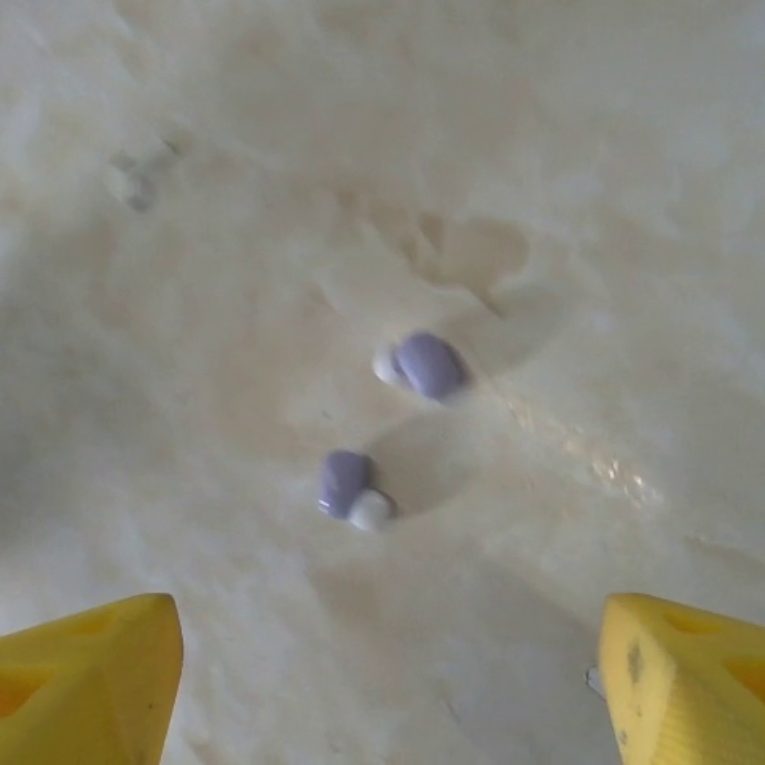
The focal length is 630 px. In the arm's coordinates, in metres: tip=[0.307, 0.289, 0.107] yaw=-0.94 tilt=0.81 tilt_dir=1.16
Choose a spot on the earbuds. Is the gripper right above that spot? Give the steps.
Earbuds: at (426, 364)
Spot straight below the gripper: (543, 581)
Error right in the picture ~ -0.028 m
Error up in the picture ~ 0.062 m
Picture right, in the arm's axes = (cos(yaw), sin(yaw)) = (cos(-0.94), sin(-0.94)) = (0.590, -0.808)
Picture up, in the arm's axes = (-sin(yaw), cos(yaw)) = (0.808, 0.590)
Move = error right * picture right + error up * picture up = -0.028 * (0.590, -0.808) + 0.062 * (0.808, 0.590) = (0.034, 0.059) m
Goal = tip + move = (0.307, 0.289) + (0.034, 0.059) = (0.341, 0.348) m
Length of the move = sqrt(0.034**2 + 0.059**2) = 0.068 m
Lined up (within 0.02 m)? 0.068 >= 0.02, so no
